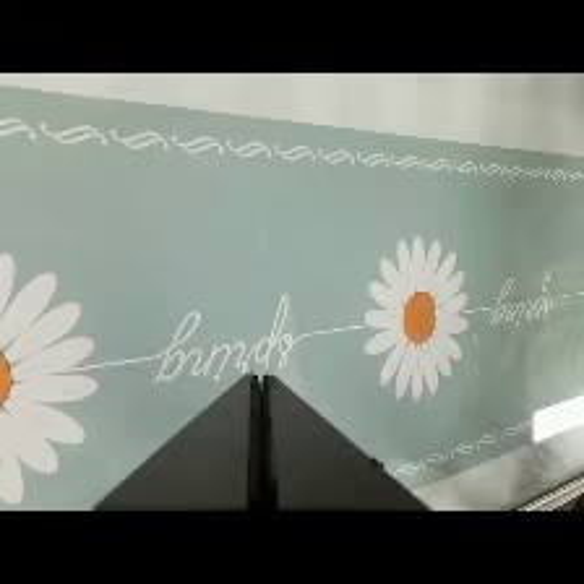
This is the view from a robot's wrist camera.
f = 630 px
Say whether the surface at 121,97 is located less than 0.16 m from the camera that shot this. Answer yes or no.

no

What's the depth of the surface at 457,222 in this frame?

0.482 m

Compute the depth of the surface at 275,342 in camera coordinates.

0.382 m

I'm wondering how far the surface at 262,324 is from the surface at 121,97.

0.149 m

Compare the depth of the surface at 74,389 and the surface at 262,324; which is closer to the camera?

the surface at 74,389

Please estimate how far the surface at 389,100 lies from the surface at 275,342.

0.188 m

